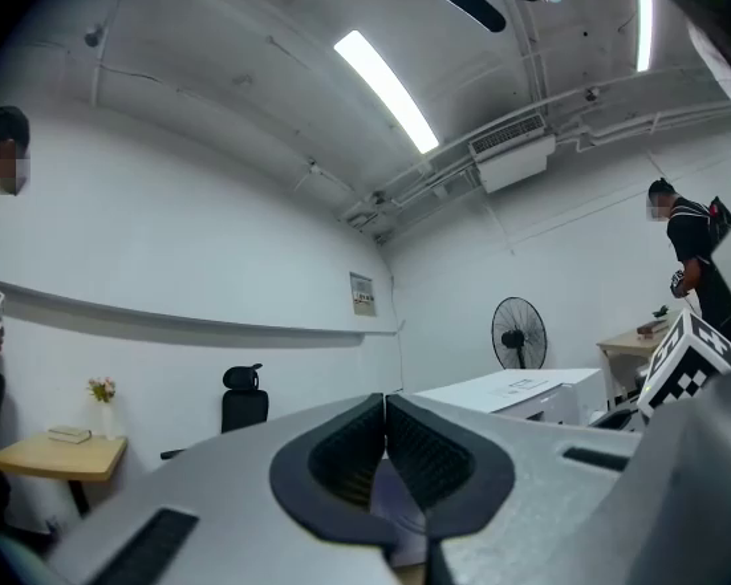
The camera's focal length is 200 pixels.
Can you tell how far the spot at (300,228) is from the camera? Give it in m. Round it. Format: JSON
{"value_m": 2.1}

Which is at a greater distance from the camera, the spot at (377,174) or the spot at (524,151)? Format: JSON
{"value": "spot at (377,174)"}

For this photo, is the spot at (353,247) or the spot at (536,344) closer to the camera? Format: JSON
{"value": "spot at (536,344)"}

is the camera less than 1 metre away from the spot at (364,170)
Format: JSON
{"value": false}

I'd like to know the distance between the spot at (377,174) and the spot at (364,170). Give it in m. Round it. Format: JSON
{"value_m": 0.2}

What is the depth value of the spot at (468,224)? Give it in m. Round it. Format: JSON
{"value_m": 2.6}

